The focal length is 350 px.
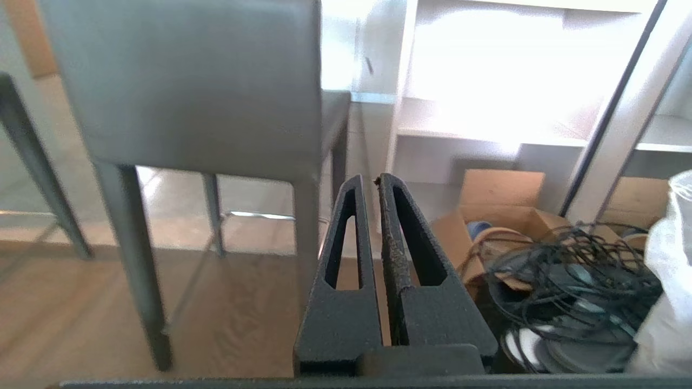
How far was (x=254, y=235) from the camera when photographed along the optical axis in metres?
1.201

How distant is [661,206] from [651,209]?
0.025 m

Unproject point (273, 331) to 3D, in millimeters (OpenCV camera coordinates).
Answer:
(-185, 337, 870)

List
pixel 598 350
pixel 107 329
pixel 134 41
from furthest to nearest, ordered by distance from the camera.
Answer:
1. pixel 107 329
2. pixel 598 350
3. pixel 134 41

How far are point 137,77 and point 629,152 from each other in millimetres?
980

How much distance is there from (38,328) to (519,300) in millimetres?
1113

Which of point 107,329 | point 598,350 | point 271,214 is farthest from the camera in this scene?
point 271,214

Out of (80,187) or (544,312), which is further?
(80,187)

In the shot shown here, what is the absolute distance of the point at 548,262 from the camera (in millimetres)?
670

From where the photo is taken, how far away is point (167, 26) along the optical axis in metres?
0.407

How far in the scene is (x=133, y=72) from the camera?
0.438 metres

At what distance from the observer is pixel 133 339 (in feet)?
2.775

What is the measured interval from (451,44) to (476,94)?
0.191 meters

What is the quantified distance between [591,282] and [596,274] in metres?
0.033

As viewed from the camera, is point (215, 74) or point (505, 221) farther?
point (505, 221)

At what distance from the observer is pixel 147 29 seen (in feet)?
1.345

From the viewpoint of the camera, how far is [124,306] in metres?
0.919

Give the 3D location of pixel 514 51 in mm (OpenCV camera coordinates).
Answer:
(523, -452, 1089)

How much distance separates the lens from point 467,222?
1058mm

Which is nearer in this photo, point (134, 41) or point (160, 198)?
point (134, 41)

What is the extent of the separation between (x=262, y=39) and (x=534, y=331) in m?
0.591

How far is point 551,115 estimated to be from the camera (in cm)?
107.4

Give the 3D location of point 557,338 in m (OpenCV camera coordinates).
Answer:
(0.334, 0.227, 0.554)
